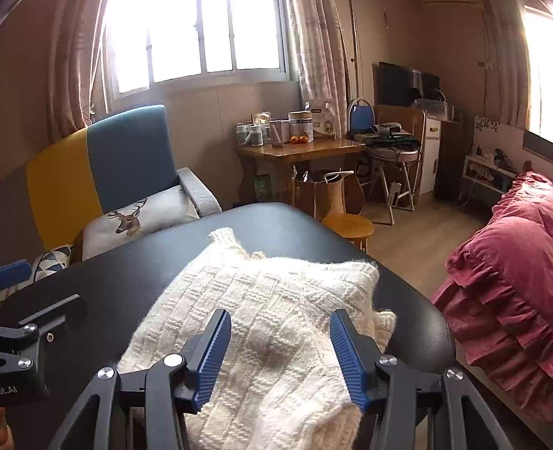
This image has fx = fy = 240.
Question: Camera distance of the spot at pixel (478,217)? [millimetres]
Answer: 1521

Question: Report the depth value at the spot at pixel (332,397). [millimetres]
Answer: 121

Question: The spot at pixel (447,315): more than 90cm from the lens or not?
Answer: No

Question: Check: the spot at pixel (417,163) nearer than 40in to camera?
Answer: No

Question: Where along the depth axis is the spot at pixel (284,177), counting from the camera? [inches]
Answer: 42.1

